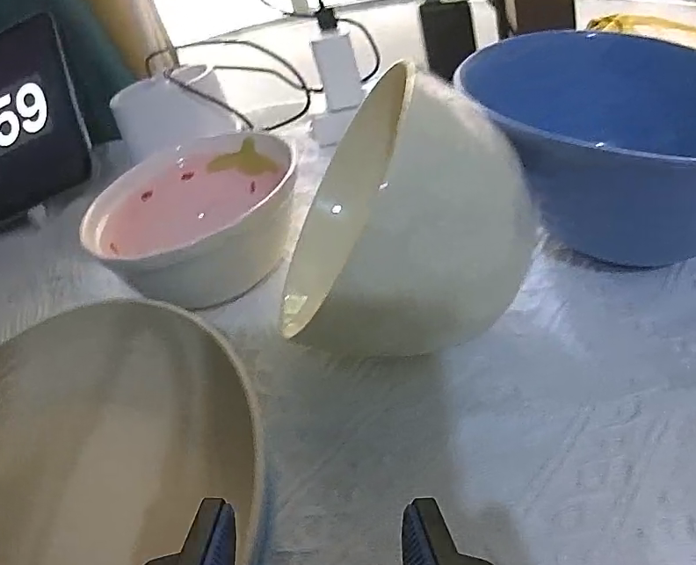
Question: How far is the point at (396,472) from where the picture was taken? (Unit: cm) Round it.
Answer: 19

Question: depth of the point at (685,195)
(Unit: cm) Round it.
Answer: 17

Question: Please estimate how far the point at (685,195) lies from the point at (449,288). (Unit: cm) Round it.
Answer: 10

